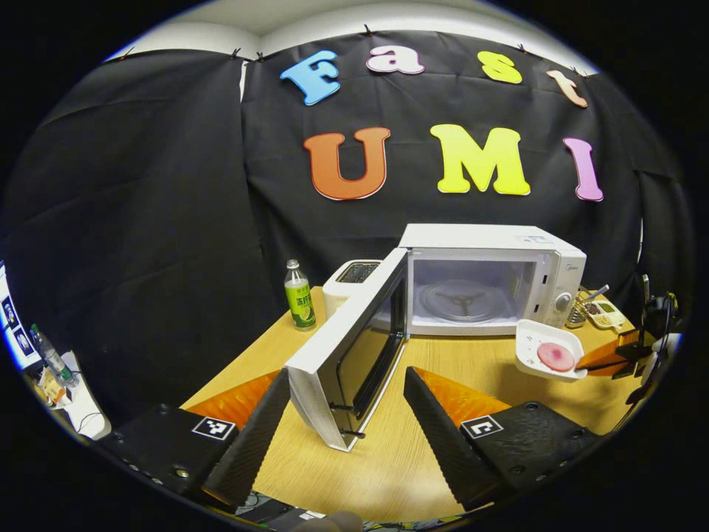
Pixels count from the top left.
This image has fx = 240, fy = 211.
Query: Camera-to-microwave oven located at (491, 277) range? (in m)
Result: ~0.593 m
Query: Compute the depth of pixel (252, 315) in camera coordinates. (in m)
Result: ~0.871 m
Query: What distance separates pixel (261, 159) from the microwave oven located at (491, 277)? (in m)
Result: ~0.900 m
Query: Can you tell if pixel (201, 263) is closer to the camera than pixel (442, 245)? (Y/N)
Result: N
